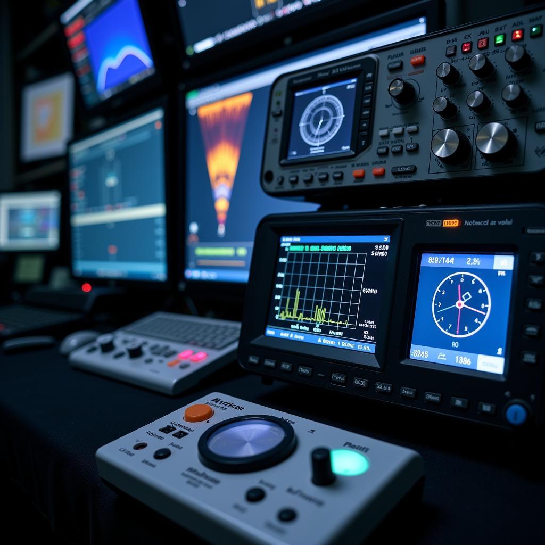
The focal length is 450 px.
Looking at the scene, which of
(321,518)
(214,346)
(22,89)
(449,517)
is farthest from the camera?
(22,89)

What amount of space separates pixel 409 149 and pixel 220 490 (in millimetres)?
409

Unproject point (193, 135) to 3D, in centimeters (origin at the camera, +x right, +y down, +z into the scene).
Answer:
(-19, -33, 108)

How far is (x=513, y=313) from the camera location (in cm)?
41

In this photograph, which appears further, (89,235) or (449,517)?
(89,235)

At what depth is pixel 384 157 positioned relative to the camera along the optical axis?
21.5 inches

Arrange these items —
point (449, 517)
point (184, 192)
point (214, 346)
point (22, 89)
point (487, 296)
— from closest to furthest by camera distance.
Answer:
point (449, 517)
point (487, 296)
point (214, 346)
point (184, 192)
point (22, 89)

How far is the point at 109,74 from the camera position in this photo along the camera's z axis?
1.53 m

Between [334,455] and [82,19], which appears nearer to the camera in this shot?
[334,455]

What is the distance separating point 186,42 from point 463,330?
110 centimetres

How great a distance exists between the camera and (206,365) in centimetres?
71

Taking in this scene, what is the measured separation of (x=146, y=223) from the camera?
123 cm

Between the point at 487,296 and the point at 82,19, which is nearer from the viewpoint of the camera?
the point at 487,296

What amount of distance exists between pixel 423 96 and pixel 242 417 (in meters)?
0.41

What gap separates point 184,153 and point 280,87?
1.64 ft

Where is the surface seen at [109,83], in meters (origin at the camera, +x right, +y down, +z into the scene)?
(-0.55, -0.64, 1.54)

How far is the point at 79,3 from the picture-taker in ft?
5.12

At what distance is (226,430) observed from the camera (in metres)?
0.44

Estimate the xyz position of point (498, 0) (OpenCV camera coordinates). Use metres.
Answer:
(0.34, -0.41, 0.68)

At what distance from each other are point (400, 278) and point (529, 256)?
13cm

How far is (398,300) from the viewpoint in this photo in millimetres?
485

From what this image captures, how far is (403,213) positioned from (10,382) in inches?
28.7

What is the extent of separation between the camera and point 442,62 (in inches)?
20.3
